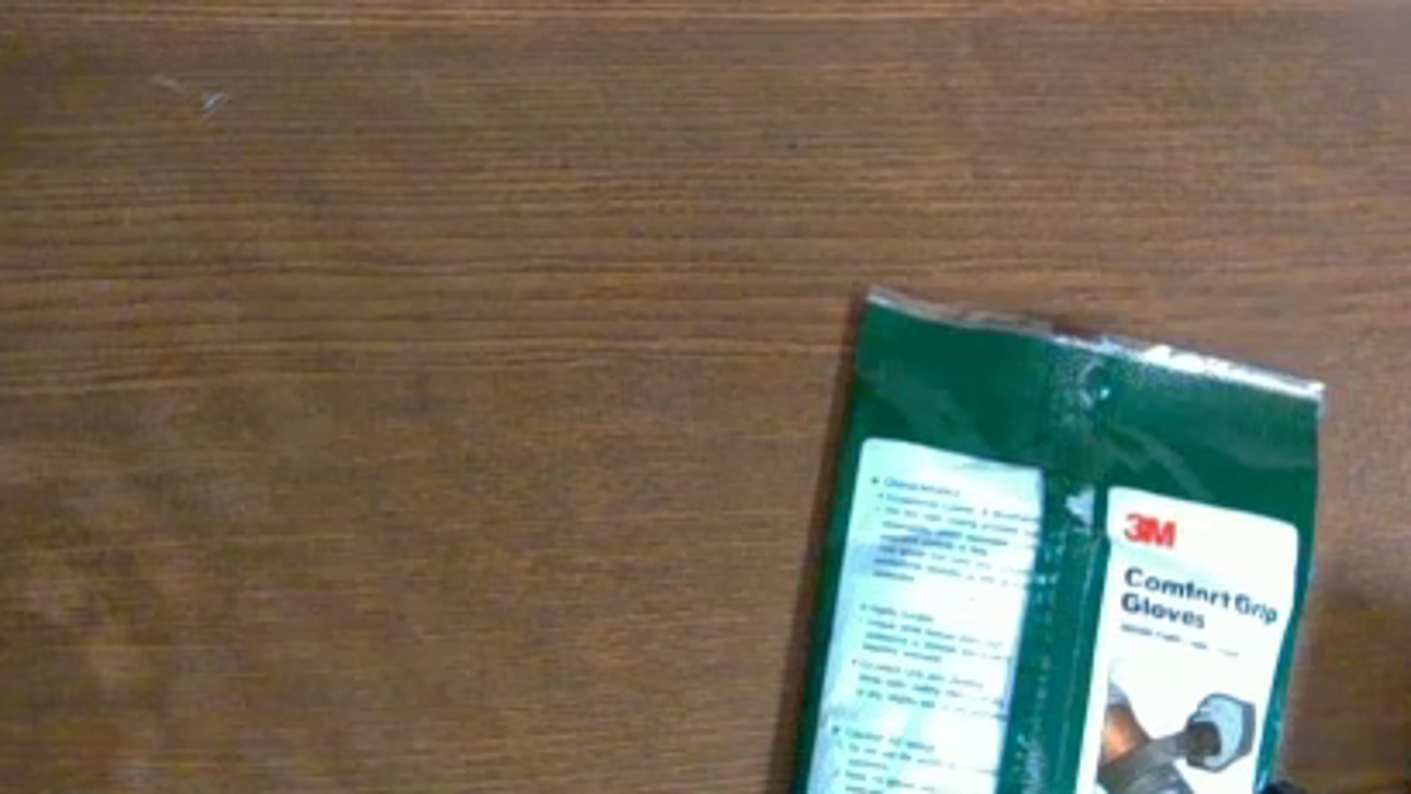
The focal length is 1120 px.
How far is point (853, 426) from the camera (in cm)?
32.2
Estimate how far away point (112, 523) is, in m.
0.31
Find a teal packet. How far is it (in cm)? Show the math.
Location: (1074, 478)
Edges: (807, 683), (1271, 753)
Size in the image = sqrt((1271 - 807)**2 + (753 - 683)**2) = 469 px
Real size ~ 13.1 cm
Distance from the camera = focal length * real size / size in the image = 1120 * 13.1 / 469 = 31.3 cm
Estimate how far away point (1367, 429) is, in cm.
34.0
